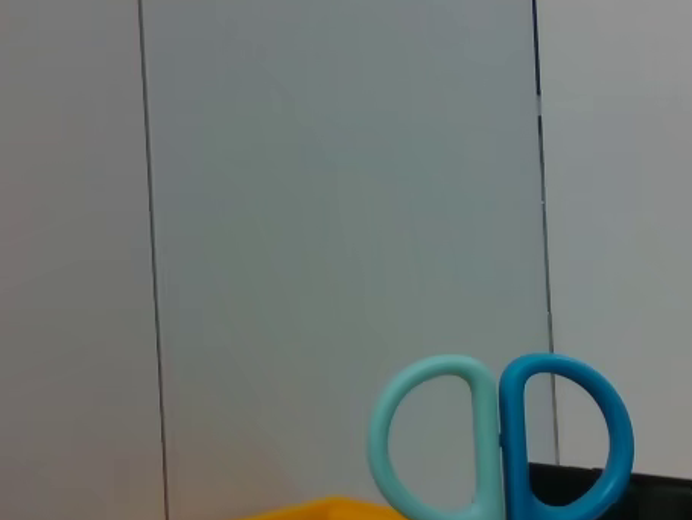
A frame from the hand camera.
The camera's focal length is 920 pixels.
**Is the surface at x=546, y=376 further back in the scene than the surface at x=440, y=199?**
yep

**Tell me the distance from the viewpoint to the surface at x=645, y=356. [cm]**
73.3

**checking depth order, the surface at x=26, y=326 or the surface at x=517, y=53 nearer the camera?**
surface at x=26, y=326

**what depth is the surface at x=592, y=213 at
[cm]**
75.5

